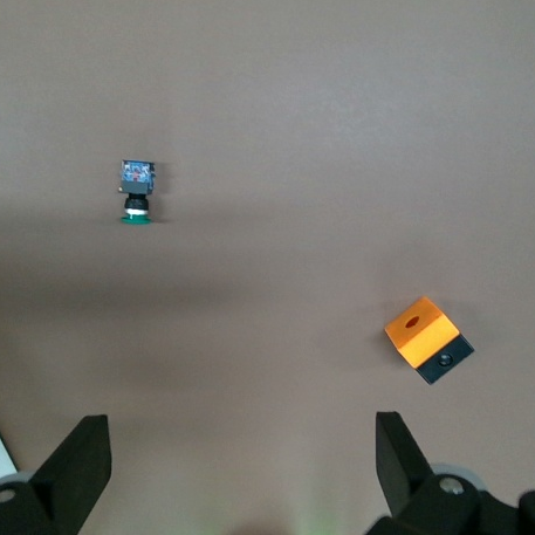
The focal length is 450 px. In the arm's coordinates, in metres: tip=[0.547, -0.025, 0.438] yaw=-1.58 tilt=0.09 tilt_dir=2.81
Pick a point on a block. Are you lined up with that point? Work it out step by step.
Block: pixel (430, 342)
Where the gripper would land: (271, 232)
Error right in the picture ≈ 0.195 m
Error up in the picture ≈ -0.127 m
Picture right, in the arm's axes = (cos(yaw), sin(yaw)) = (cos(-1.58), sin(-1.58)) = (-0.009, -1.000)
Picture up, in the arm's axes = (-sin(yaw), cos(yaw)) = (1.000, -0.009)
Move = error right * picture right + error up * picture up = 0.195 * (-0.009, -1.000) + (-0.127) * (1.000, -0.009) = (-0.129, -0.194) m
Target = tip + move = (0.547, -0.025) + (-0.129, -0.194) = (0.418, -0.219) m
Length of the move = sqrt((-0.129)^2 + (-0.194)^2) = 0.233 m
Lined up (within 0.02 m)? 0.233 >= 0.02, so no
